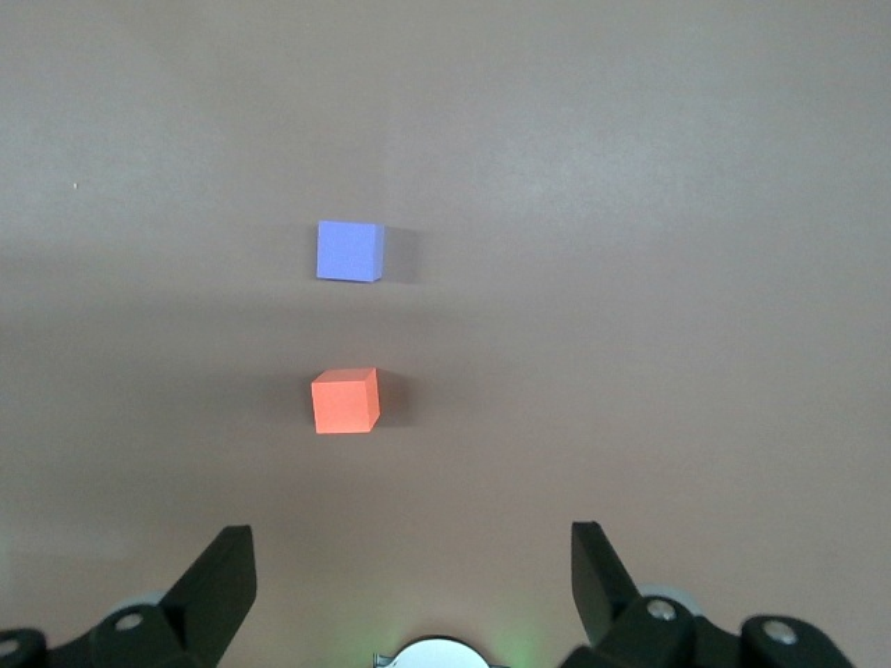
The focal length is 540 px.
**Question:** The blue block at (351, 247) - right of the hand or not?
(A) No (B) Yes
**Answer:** (A) No

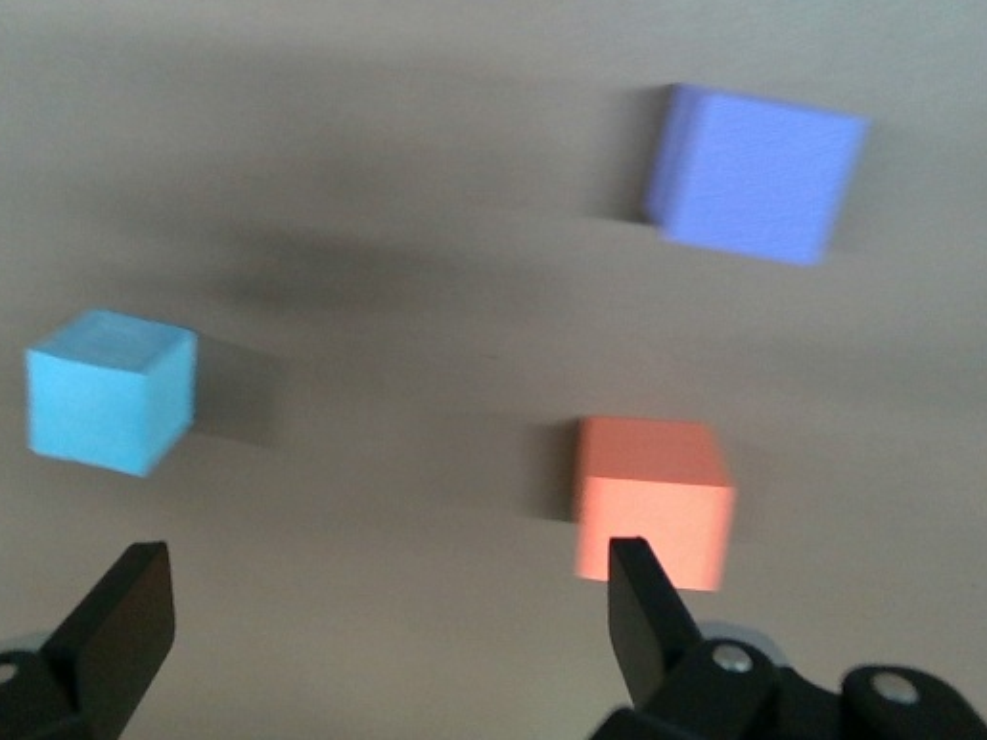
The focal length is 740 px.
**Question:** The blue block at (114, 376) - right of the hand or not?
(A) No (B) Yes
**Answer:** (A) No

